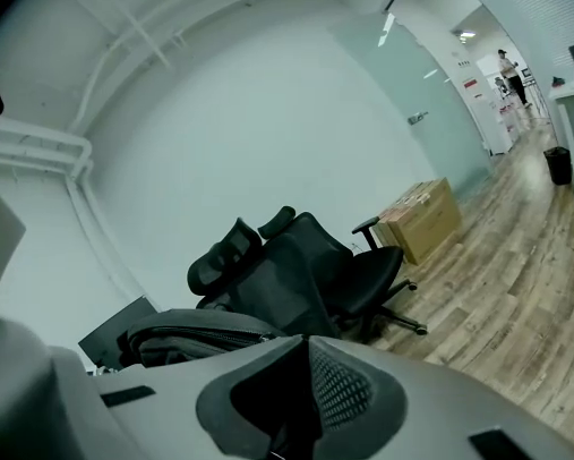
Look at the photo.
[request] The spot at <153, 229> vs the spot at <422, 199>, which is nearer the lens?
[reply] The spot at <422, 199> is nearer the lens.
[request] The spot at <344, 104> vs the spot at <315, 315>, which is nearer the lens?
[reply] The spot at <315, 315> is nearer the lens.
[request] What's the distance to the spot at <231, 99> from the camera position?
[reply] Roughly 1.48 meters from the viewpoint.
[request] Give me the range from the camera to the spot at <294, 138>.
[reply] Around 1.52 meters.
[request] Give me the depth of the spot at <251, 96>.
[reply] Maybe 1.48 meters.
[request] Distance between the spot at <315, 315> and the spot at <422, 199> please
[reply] 1.39 meters
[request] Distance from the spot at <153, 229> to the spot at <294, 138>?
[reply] About 1.62 meters apart.
